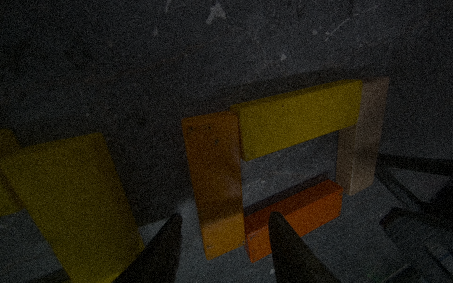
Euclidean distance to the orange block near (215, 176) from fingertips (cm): 3.1
